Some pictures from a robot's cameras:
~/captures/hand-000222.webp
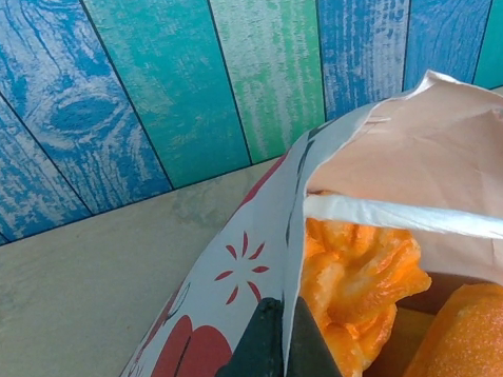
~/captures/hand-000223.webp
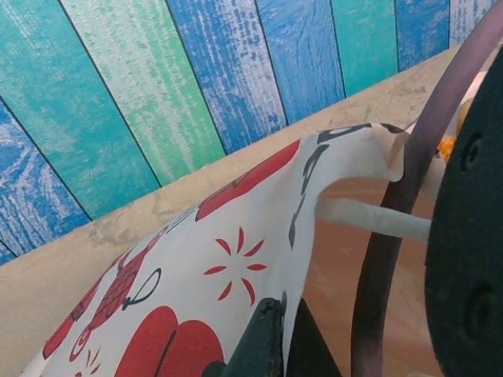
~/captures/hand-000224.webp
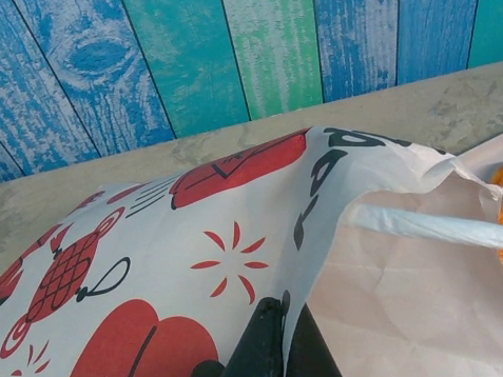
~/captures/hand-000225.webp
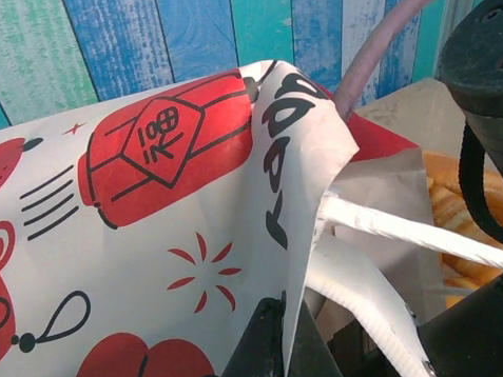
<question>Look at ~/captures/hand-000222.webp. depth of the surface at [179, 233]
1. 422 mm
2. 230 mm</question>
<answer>1. 422 mm</answer>
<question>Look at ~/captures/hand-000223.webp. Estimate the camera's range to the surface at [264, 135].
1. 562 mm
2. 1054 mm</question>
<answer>1. 562 mm</answer>
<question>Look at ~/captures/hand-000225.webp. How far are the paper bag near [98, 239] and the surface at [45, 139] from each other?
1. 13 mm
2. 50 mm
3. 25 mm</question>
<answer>2. 50 mm</answer>
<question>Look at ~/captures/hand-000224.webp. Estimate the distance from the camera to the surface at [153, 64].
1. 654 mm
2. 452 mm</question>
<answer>2. 452 mm</answer>
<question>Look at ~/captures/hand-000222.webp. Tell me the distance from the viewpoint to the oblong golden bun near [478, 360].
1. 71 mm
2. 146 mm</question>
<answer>2. 146 mm</answer>
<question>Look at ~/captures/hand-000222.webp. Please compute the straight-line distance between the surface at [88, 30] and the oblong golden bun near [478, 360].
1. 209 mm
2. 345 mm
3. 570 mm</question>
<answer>2. 345 mm</answer>
